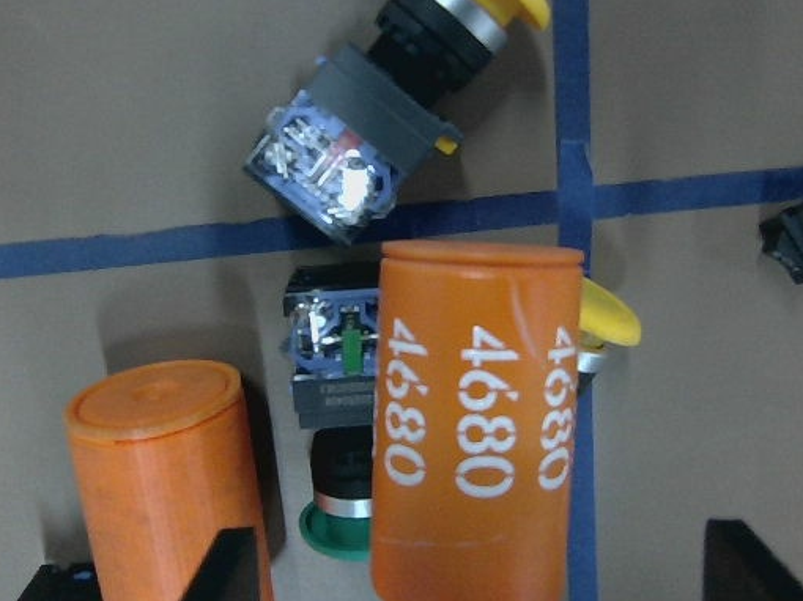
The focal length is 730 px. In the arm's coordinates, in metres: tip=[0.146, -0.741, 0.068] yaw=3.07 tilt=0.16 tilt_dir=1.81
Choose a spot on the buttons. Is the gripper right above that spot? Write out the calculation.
Buttons: at (361, 143)
Where the gripper would land: (474, 539)
Offset right in the picture ≈ -0.024 m
Offset up in the picture ≈ 0.083 m
Picture right, in the arm's axes = (cos(yaw), sin(yaw)) = (cos(3.07), sin(3.07)) = (-0.997, 0.072)
Picture up, in the arm's axes = (-sin(yaw), cos(yaw)) = (-0.072, -0.997)
Move = offset right × picture right + offset up × picture up = -0.024 × (-0.997, 0.072) + 0.083 × (-0.072, -0.997) = (0.018, -0.084) m
Target = tip + move = (0.146, -0.741) + (0.018, -0.084) = (0.164, -0.825) m
Length of the move = √(0.018² + (-0.084)²) = 0.086 m
Lined up (within 0.02 m)? 0.086 ≥ 0.02, so no
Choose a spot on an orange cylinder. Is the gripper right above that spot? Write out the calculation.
Orange cylinder: at (476, 450)
Where the gripper would land: (474, 539)
Offset right in the picture ≈ -0.002 m
Offset up in the picture ≈ 0.028 m
Picture right, in the arm's axes = (cos(yaw), sin(yaw)) = (cos(3.07), sin(3.07)) = (-0.997, 0.072)
Picture up, in the arm's axes = (-sin(yaw), cos(yaw)) = (-0.072, -0.997)
Move = offset right × picture right + offset up × picture up = -0.002 × (-0.997, 0.072) + 0.028 × (-0.072, -0.997) = (0.000, -0.028) m
Target = tip + move = (0.146, -0.741) + (0.000, -0.028) = (0.146, -0.769) m
Length of the move = √(0.000² + (-0.028)²) = 0.028 m
Lined up (within 0.02 m)? 0.028 ≥ 0.02, so no
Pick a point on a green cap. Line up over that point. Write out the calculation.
Green cap: at (331, 532)
Where the gripper would land: (474, 539)
Offset right in the picture ≈ -0.035 m
Offset up in the picture ≈ -0.024 m
Picture right, in the arm's axes = (cos(yaw), sin(yaw)) = (cos(3.07), sin(3.07)) = (-0.997, 0.072)
Picture up, in the arm's axes = (-sin(yaw), cos(yaw)) = (-0.072, -0.997)
Move = offset right × picture right + offset up × picture up = -0.035 × (-0.997, 0.072) + (-0.024) × (-0.072, -0.997) = (0.037, 0.021) m
Target = tip + move = (0.146, -0.741) + (0.037, 0.021) = (0.183, -0.720) m
Length of the move = √(0.037² + 0.021²) = 0.043 m
Lined up to begin with (within 0.02 m)? 0.043 ≥ 0.02, so no
